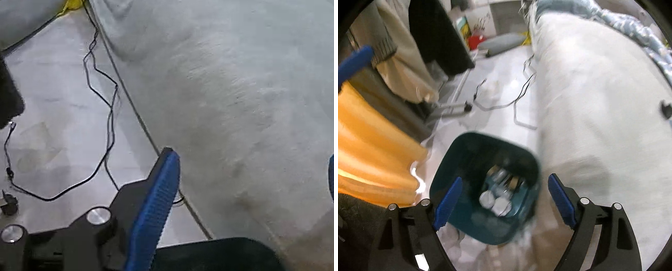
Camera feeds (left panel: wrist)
Operator: which of pixel [231, 60] and pixel [299, 80] does the camera see from farther away
Robot: Pixel [231, 60]
Operator: Say the depth of the bin at [256, 254].
Robot: 376 millimeters
Operator: Pixel [50, 88] closer than pixel [77, 235]? Return a boolean.
Robot: False
Operator: Pixel [40, 140]: less than 2000 millimeters from camera? Return a boolean.
Robot: True
Operator: Are the camera and pixel [154, 2] separated by more than 350 millimeters? Return a boolean.
Robot: True
Operator: Range to pixel [242, 24]?
Robot: 430 millimeters
Operator: How far is pixel [50, 88] to the bin at [256, 254]?
Robot: 827 millimeters
